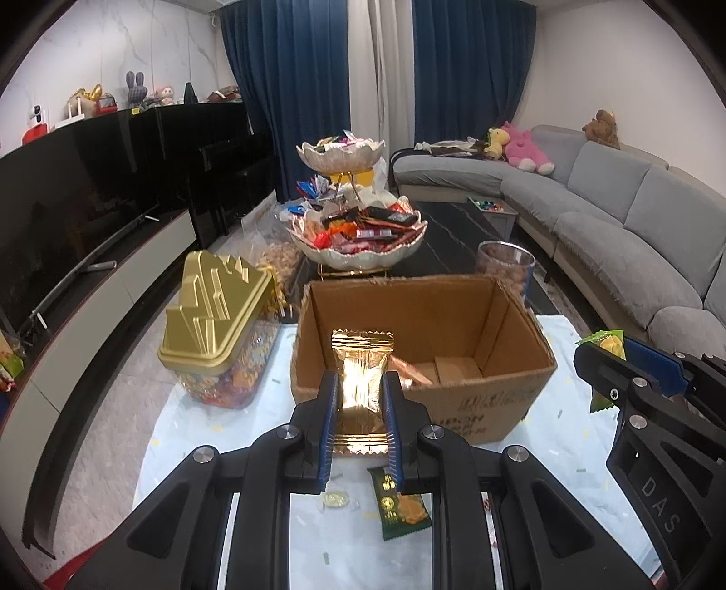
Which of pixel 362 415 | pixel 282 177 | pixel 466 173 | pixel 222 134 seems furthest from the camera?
pixel 282 177

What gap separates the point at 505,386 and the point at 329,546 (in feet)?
0.780

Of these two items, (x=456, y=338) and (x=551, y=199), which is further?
(x=551, y=199)

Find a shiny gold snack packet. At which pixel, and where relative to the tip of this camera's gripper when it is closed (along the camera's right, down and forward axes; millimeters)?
[362,385], offset (1, -1, -12)

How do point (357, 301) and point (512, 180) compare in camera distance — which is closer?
point (357, 301)

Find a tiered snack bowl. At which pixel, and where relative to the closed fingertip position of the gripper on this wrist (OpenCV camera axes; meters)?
[363,235], offset (0.008, -0.168, 0.372)

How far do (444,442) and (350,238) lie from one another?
485 millimetres

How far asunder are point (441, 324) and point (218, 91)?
277.0 cm

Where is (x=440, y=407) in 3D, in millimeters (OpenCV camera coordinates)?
(68, 84, 218)

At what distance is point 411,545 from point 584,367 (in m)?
0.247

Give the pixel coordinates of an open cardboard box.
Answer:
(489, 394)

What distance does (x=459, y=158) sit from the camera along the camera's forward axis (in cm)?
174.7

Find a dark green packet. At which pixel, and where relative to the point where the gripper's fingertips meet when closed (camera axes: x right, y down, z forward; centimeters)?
(402, 511), offset (4.5, 17.7, 10.3)

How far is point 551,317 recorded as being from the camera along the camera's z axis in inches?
18.08

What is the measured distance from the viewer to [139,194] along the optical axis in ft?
3.931

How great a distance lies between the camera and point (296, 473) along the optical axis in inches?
2.51

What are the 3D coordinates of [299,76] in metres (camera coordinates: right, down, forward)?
(-0.538, -2.072, 1.804)

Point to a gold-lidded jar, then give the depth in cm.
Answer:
[218, 317], 32.3 cm

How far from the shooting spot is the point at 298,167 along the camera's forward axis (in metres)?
2.341

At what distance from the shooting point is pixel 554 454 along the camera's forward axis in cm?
25.8

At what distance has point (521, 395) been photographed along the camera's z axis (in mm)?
216

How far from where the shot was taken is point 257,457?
0.063 metres
